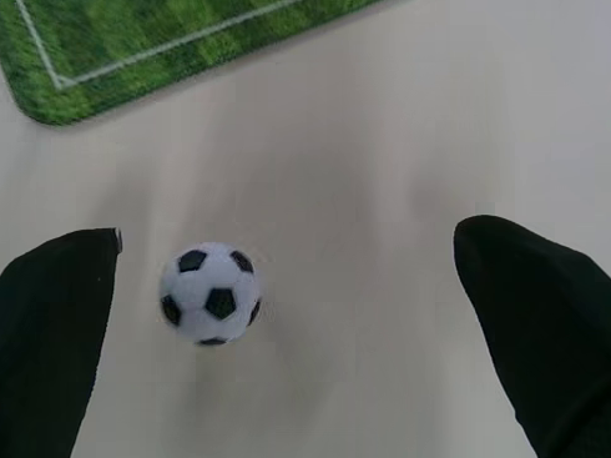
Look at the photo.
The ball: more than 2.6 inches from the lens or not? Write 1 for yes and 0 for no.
1

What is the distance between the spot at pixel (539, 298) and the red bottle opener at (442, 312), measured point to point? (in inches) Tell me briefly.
I don't see any red bottle opener in this image.

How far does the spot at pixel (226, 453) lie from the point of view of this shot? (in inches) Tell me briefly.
The distance from the camera to the spot at pixel (226, 453) is 4.4 inches.

